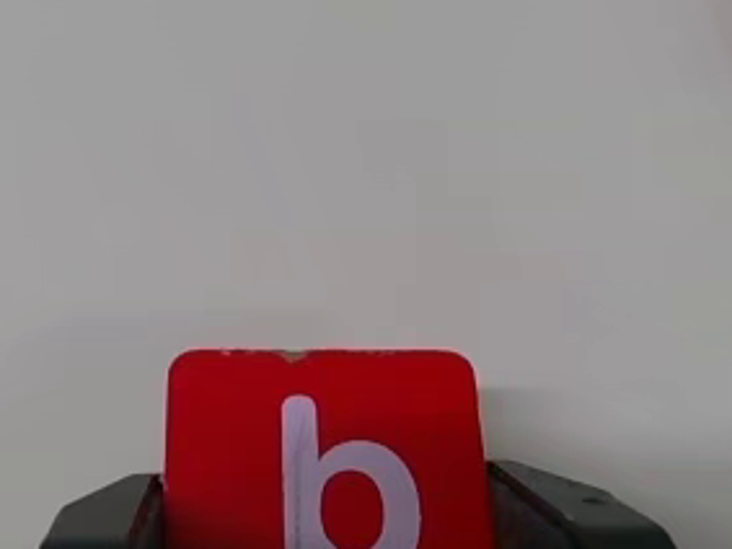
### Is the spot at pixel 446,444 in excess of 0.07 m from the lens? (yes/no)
Yes

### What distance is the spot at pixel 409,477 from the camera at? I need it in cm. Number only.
10

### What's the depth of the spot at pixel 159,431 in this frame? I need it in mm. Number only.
127

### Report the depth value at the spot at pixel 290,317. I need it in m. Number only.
0.14

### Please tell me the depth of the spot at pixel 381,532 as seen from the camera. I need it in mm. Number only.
94

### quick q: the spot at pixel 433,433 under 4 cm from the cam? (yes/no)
No

